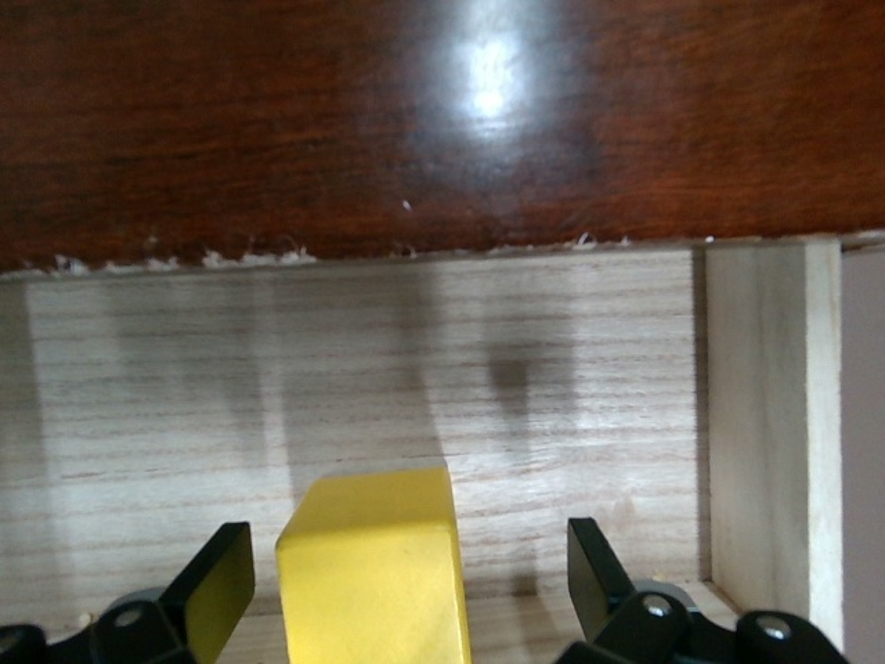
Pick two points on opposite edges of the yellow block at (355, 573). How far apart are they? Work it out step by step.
Real size ~ 4.7 cm
Edge pixels: (282, 581), (459, 564)
Size in pixels = sqrt((459 - 282)**2 + (581 - 564)**2) = 178 px
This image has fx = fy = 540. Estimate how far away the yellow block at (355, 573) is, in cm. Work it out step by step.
Distance = focal length * real size / size in pixels = 540 * 4.7 / 178 = 14.3 cm
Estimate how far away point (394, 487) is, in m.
0.174
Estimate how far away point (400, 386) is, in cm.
18.9
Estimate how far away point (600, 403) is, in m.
0.192
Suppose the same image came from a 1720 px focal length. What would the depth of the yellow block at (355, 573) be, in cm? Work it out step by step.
Distance = focal length * real size / size in pixels = 1720 * 4.7 / 178 = 45.4 cm
